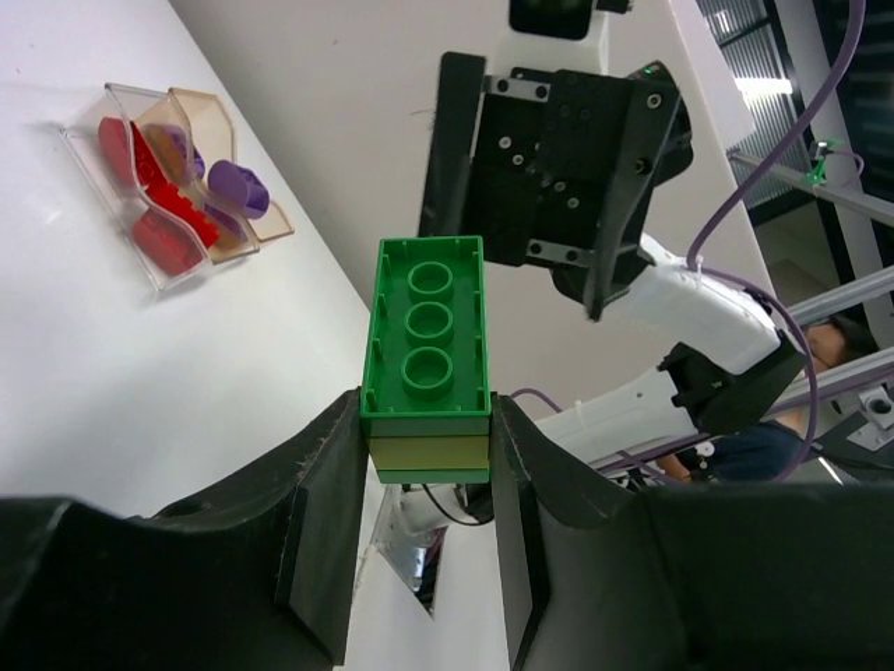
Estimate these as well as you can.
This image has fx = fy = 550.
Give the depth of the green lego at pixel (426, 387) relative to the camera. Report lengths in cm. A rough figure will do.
Roughly 13 centimetres.
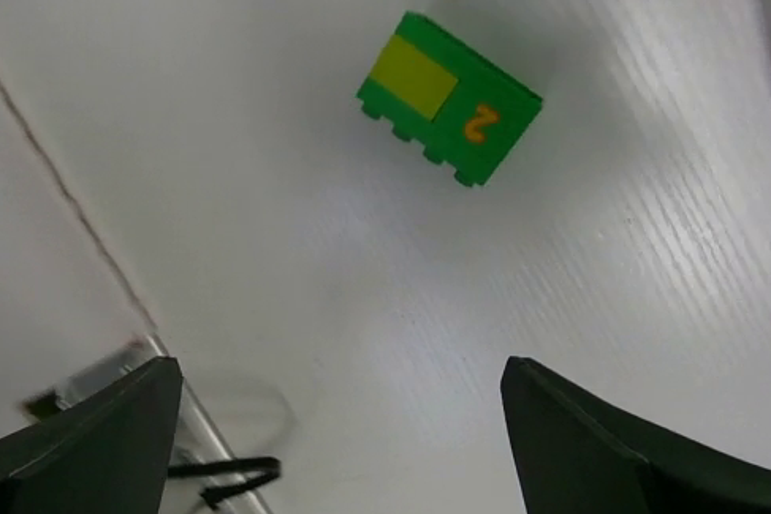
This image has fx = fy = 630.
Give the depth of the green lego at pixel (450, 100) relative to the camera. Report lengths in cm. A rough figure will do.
Roughly 24 centimetres.
